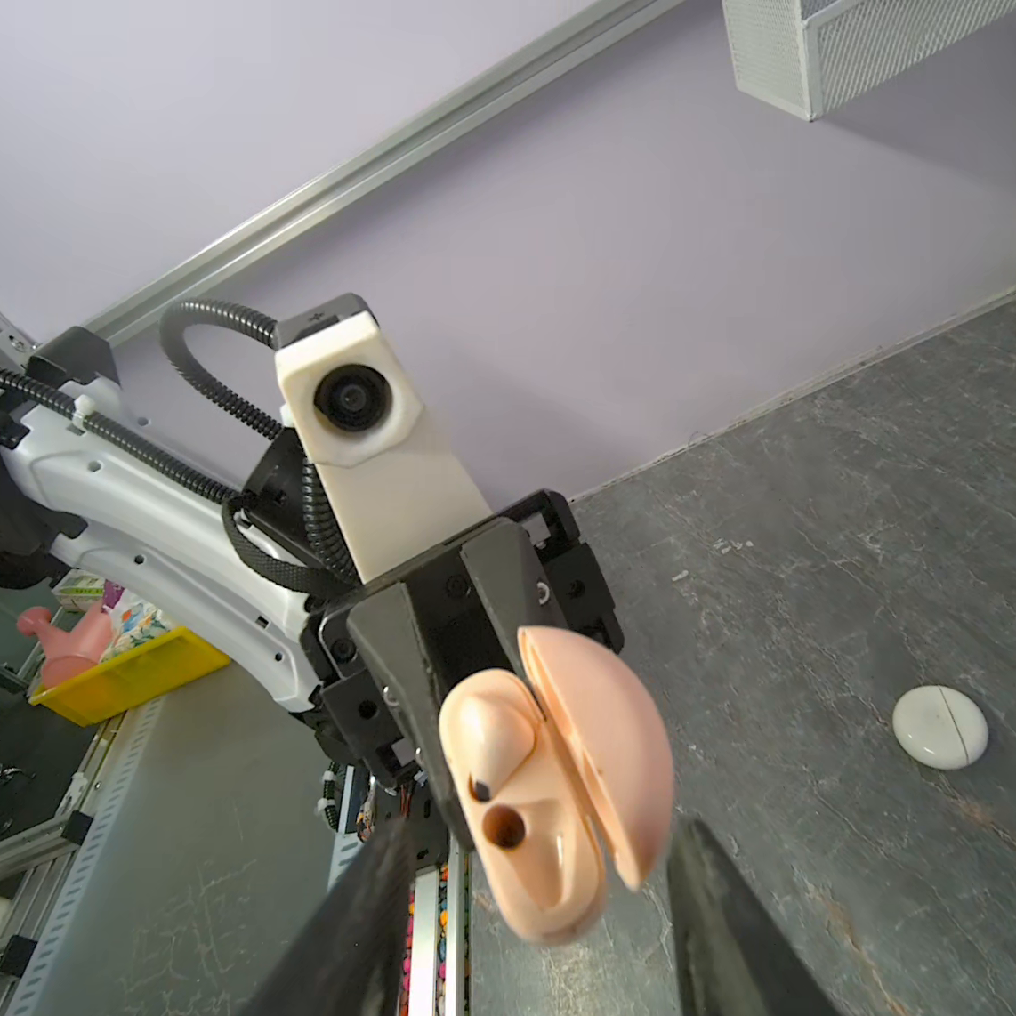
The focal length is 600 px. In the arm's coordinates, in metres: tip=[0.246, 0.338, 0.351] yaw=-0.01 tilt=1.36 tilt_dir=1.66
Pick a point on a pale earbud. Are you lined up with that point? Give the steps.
Pale earbud: pixel (495, 731)
Spot straight below the gripper: (575, 898)
Error right in the image ~ -0.007 m
Error up in the image ~ 0.022 m
Image right, in the arm's axes = (cos(yaw), sin(yaw)) = (cos(-0.01), sin(-0.01)) = (1.000, -0.010)
Image up, in the arm's axes = (-sin(yaw), cos(yaw)) = (0.010, 1.000)
Move = error right * image right + error up * image up = -0.007 * (1.000, -0.010) + 0.022 * (0.010, 1.000) = (-0.007, 0.022) m
New position = tip + move = (0.246, 0.338) + (-0.007, 0.022) = (0.239, 0.360) m
Distance to move = sqrt((-0.007)**2 + 0.022**2) = 0.023 m
Lined up (within 0.02 m)? 0.023 >= 0.02, so no
